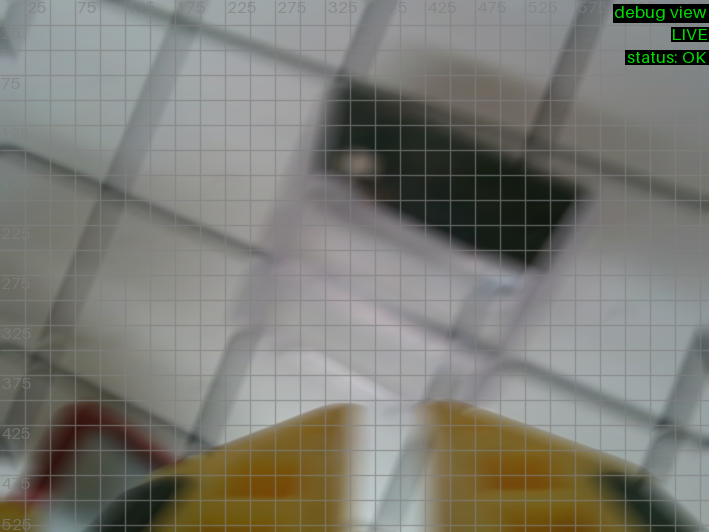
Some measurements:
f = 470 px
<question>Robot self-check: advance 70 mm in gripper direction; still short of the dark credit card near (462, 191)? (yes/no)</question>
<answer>Yes.</answer>
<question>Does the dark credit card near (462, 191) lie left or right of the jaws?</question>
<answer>Right.</answer>
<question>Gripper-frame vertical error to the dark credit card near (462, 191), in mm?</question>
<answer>Up: 16 mm.</answer>
